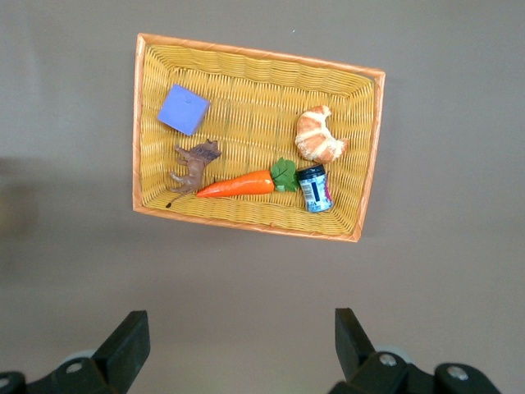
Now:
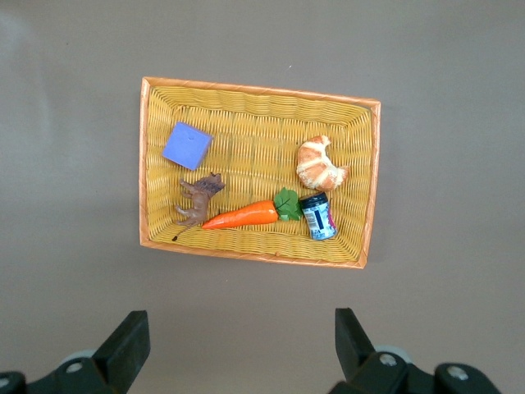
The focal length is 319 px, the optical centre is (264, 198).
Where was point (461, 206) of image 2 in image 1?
[457, 184]
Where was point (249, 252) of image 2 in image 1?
[244, 221]
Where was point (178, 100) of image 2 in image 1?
[175, 61]
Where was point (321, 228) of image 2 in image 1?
[317, 200]
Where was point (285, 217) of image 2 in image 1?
[282, 187]
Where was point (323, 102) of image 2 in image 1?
[326, 70]
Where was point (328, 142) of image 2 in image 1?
[329, 113]
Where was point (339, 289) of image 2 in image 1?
[331, 262]
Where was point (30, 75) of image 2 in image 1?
[15, 26]
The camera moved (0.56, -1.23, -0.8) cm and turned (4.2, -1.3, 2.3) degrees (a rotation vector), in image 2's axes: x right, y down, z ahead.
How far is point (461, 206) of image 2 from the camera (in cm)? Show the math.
Match in image 1: (457, 184)
Lens distortion: small
Corrected for the turn = (457, 184) rotated by (-4.2, 1.3, -2.3) degrees = (466, 199)
Parallax in y = 199 - 206 = -7 px, too small to triangulate
Estimated depth: about 59.5 cm
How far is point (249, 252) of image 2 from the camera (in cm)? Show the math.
Match in image 1: (244, 221)
Lens distortion: small
Corrected for the turn = (244, 221) rotated by (-4.2, 1.3, -2.3) degrees = (253, 245)
Parallax in y = 245 - 252 = -7 px, too small to triangulate
Estimated depth: about 54.9 cm
